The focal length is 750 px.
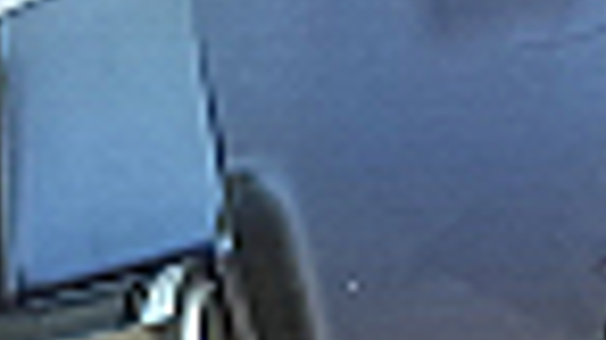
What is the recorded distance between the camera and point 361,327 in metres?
0.395

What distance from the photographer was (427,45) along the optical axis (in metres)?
0.422

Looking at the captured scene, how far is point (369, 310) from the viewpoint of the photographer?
397mm

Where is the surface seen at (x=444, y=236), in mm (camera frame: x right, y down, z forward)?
(72, 35, 397)

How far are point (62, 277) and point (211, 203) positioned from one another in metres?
0.127

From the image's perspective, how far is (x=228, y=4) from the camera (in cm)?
45.8

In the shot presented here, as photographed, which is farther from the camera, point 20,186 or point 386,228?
point 20,186

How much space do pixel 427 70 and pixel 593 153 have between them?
93 millimetres

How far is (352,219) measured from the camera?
1.347 feet

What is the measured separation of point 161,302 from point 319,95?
151mm

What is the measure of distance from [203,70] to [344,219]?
130mm

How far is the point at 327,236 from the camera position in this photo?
412mm

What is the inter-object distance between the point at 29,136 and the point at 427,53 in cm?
28.2

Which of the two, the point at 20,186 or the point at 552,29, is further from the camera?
the point at 20,186

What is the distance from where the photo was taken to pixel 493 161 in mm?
401

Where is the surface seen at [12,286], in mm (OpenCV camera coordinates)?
(-203, 81, 498)

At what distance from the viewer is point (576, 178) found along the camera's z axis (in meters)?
0.387

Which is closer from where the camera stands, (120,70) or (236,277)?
(236,277)

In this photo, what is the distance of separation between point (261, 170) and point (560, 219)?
0.159 metres

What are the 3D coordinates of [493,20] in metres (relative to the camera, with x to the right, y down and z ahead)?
(0.098, -0.077, 0.415)

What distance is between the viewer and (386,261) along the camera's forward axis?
1.318 ft
